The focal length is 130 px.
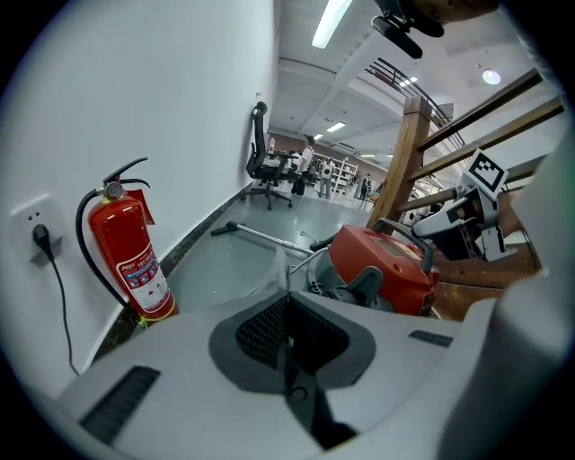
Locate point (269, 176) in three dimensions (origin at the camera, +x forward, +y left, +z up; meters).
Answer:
(1.460, 0.190, 0.562)

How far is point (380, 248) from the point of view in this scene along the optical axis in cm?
18.3

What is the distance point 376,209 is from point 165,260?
129.2cm

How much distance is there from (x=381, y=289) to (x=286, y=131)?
6.336 m

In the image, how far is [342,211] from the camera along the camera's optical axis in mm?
2394

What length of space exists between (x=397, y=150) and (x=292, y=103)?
166.43 inches

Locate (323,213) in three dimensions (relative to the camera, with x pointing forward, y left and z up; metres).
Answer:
(1.935, -0.554, 0.193)

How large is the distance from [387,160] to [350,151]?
1.634 meters

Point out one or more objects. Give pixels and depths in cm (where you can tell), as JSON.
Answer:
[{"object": "thin pale sheet", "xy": [280, 269]}, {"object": "vacuum", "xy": [382, 270], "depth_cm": 14.4}]

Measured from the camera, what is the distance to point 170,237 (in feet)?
1.556

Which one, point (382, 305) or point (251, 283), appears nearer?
point (382, 305)

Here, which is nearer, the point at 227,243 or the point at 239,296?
the point at 239,296

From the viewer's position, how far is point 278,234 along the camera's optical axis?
1.050m

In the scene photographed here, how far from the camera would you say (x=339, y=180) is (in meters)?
4.830

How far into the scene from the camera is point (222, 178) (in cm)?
97.8

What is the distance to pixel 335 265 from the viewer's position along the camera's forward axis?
0.217 meters

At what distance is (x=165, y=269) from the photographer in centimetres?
44.1
